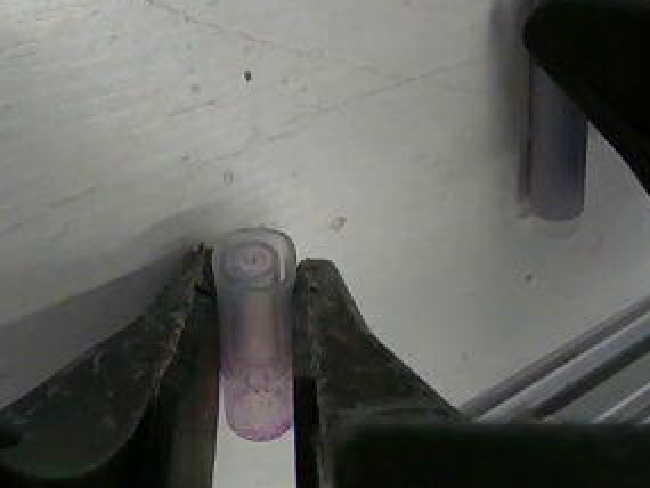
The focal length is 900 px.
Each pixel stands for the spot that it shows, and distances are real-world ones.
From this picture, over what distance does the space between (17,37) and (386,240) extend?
0.09 metres

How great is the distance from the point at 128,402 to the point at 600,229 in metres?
0.16

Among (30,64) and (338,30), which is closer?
(30,64)

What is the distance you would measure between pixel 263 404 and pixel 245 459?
1.53 inches

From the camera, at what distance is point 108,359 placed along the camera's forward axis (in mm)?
99

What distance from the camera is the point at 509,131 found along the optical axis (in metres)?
0.18

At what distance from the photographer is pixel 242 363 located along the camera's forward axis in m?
0.14

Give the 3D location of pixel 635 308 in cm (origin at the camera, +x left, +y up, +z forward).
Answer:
(-8.6, -1.8, 25.3)

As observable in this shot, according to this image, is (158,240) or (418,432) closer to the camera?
(418,432)

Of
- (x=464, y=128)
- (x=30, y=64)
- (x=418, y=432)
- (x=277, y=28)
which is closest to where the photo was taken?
(x=418, y=432)

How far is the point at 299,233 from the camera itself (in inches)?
6.32

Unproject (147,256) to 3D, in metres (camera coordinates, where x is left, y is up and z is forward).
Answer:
(0.028, -0.002, 0.143)

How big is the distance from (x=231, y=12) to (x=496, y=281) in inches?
3.97

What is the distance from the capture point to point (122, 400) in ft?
0.29

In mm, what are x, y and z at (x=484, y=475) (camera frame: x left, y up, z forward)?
(-6, -9, 34)

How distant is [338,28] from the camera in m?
0.14

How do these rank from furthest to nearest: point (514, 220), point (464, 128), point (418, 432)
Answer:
point (514, 220)
point (464, 128)
point (418, 432)

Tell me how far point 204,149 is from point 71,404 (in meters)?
0.06

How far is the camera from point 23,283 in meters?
0.13

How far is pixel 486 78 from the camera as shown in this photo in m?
0.17

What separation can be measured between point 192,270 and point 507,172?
81mm

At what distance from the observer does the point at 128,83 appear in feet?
0.41

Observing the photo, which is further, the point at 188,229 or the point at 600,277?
the point at 600,277
